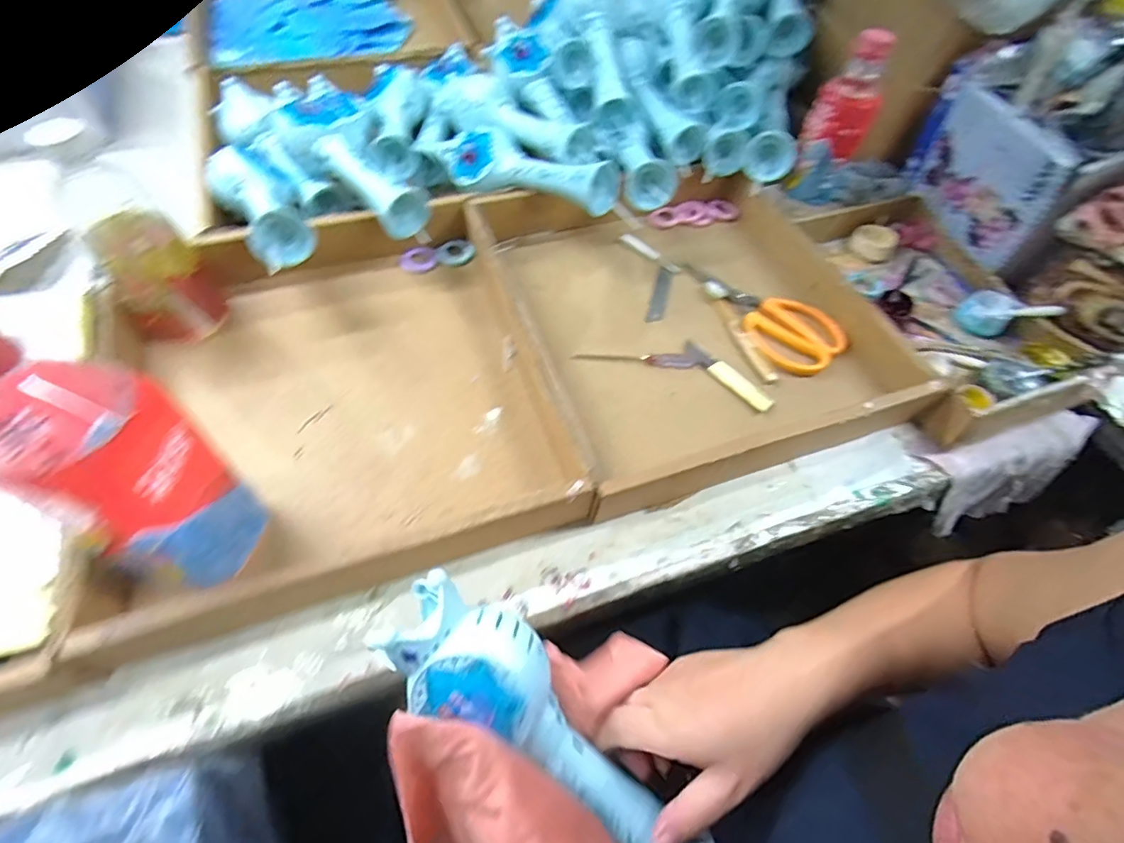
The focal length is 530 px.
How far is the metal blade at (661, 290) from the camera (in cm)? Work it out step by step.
Edge pixels: (665, 267), (651, 322)
Actual span ≈ 6.2 cm
Span in pixels = √((665 − 651)² + (322 − 267)²) = 57 px
Distance = focal length × actual span ÷ span in pixels = 530 × 6.2 ÷ 57 = 57.6 cm
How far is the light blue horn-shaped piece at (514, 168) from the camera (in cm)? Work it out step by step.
Edge pixels: (440, 151), (619, 187)
Actual span ≈ 20.0 cm
Span in pixels = √((619 − 440)² + (187 − 151)²) = 183 px
Distance = focal length × actual span ÷ span in pixels = 530 × 20.0 ÷ 183 = 57.9 cm
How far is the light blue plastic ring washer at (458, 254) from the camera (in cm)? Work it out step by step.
Edge pixels: (435, 252), (475, 252)
Actual span ≈ 4.5 cm
Span in pixels = 475 − 435 = 40 px
Distance = focal length × actual span ÷ span in pixels = 530 × 4.5 ÷ 40 = 59.6 cm
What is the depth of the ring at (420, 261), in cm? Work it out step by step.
Edge pixels: (398, 260), (438, 260)
Actual span ≈ 4.4 cm
Span in pixels = 438 − 398 = 40 px
Distance = focal length × actual span ÷ span in pixels = 530 × 4.4 ÷ 40 = 58.3 cm
